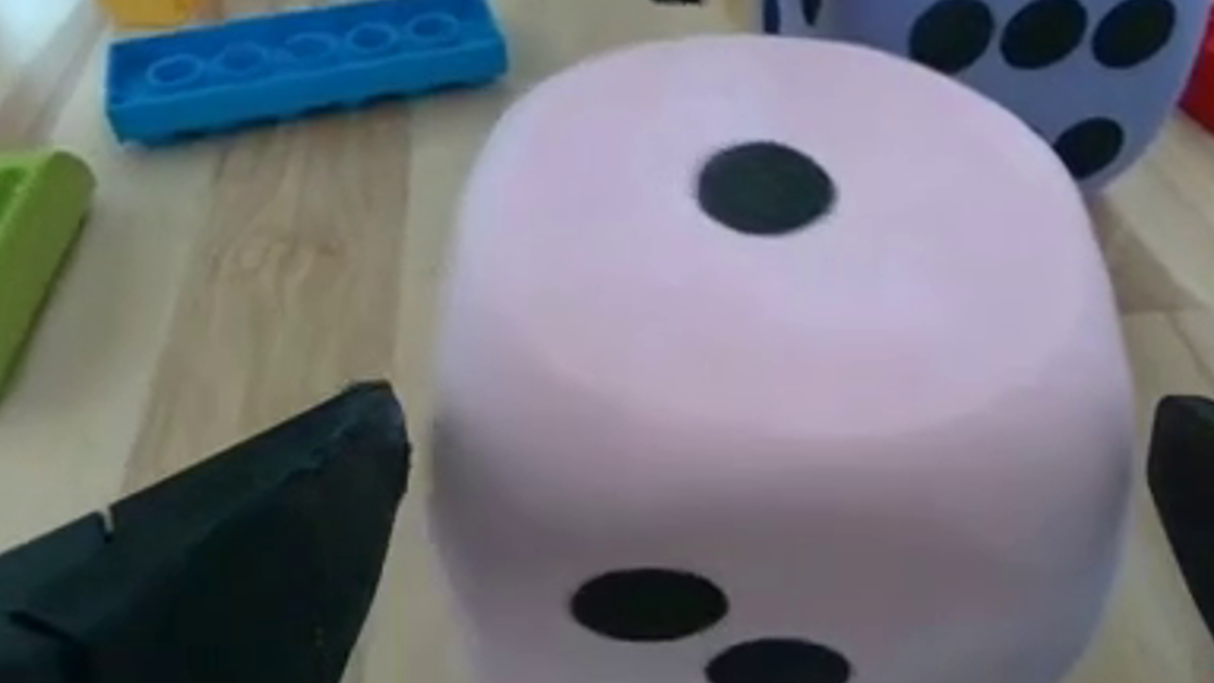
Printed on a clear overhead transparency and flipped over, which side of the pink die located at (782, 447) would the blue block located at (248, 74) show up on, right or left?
right
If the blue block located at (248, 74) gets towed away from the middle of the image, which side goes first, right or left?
left
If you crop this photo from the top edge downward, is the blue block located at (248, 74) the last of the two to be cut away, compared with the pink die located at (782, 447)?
no
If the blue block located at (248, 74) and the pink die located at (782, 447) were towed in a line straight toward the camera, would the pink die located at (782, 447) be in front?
yes
